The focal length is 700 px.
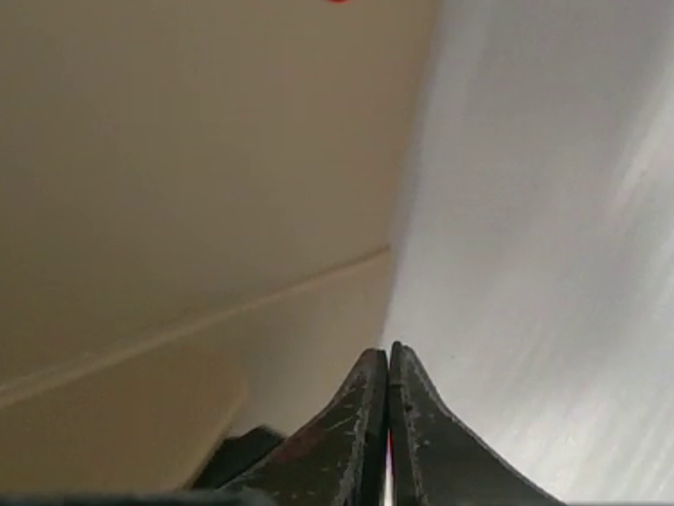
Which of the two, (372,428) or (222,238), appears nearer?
(372,428)

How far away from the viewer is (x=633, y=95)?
0.527 feet

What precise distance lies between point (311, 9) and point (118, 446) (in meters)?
0.081

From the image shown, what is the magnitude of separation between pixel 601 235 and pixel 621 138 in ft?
0.079

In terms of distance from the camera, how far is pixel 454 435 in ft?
0.315

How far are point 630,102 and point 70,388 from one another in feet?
0.440

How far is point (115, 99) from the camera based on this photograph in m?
0.096

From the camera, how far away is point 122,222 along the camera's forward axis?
0.104 m

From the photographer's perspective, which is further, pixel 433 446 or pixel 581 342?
pixel 581 342

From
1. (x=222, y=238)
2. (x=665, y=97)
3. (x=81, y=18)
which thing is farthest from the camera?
(x=665, y=97)

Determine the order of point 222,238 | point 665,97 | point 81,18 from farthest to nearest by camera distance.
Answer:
point 665,97
point 222,238
point 81,18

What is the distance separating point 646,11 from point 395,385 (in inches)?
4.20

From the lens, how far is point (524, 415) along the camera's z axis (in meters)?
0.188

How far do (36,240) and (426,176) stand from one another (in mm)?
118

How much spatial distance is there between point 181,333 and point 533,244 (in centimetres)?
9.7

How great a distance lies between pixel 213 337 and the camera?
131mm

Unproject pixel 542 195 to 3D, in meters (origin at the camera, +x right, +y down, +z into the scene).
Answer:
(0.053, -0.015, 0.176)

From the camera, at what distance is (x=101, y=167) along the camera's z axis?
0.097 meters

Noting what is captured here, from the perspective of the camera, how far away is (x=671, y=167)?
159 mm

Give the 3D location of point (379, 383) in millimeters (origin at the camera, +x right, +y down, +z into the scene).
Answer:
(8, 22, 120)

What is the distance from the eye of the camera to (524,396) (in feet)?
0.612

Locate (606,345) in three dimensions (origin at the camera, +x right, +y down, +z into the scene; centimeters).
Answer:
(6.9, 2.4, 17.3)
